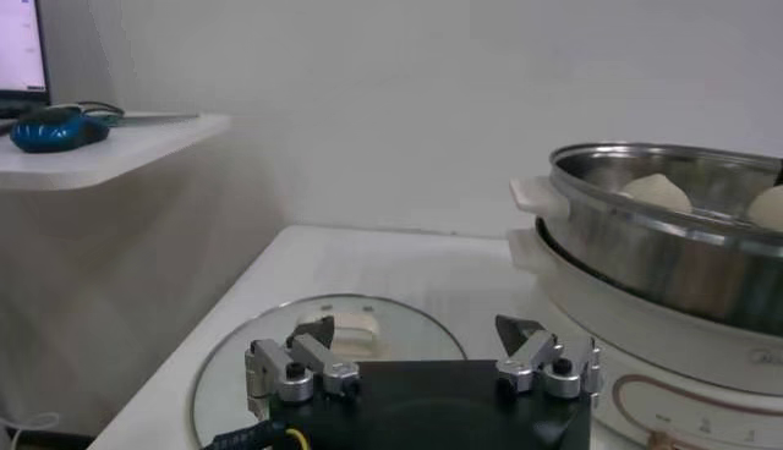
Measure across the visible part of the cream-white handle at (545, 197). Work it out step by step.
Physical size ≈ 4.6 cm
Endpoints: (513, 197), (565, 197)
Size in pixels = 565 − 513 = 52 px
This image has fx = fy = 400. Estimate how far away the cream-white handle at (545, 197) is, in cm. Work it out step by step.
Distance = focal length × physical size / size in pixels = 400 × 4.6 / 52 = 35.4 cm
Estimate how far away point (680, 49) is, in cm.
60.3
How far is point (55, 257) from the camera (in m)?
0.859
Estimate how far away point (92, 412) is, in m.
1.046
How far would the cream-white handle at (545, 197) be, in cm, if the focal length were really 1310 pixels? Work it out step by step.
Distance = focal length × physical size / size in pixels = 1310 × 4.6 / 52 = 115.9 cm
